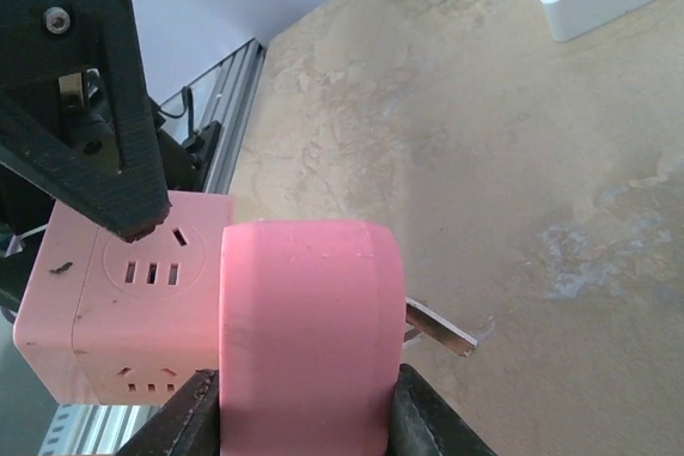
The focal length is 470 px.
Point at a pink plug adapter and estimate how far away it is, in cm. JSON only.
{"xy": [313, 293], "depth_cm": 7.6}
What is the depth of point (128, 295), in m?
0.139
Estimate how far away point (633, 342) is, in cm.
18.3
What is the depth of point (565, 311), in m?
0.207
